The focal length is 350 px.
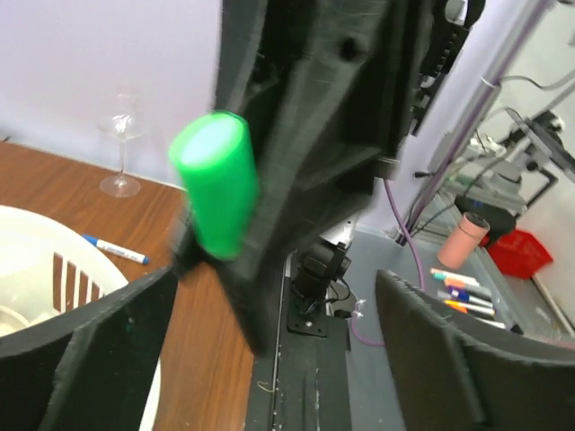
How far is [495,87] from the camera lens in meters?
0.702

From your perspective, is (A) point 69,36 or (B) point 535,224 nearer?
(A) point 69,36

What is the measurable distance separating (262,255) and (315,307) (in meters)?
0.560

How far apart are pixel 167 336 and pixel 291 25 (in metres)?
0.495

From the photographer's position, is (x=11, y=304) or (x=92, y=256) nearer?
(x=92, y=256)

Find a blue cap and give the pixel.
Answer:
(91, 240)

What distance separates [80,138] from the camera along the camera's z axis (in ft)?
2.758

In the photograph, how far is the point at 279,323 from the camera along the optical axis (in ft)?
1.939

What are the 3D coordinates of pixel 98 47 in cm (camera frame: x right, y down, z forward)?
(-40.7, -35.8, 72.4)

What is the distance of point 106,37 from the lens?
0.712 metres

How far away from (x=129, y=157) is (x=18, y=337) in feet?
2.869

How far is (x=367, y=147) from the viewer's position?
0.136m

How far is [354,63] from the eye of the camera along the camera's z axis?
104 mm

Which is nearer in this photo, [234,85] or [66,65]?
[234,85]

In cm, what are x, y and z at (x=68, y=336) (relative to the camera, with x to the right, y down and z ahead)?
(-5.0, 2.7, 7.8)

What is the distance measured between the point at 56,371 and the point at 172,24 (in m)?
0.774

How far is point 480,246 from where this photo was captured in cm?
102.4

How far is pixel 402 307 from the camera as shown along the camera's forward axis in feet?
0.369
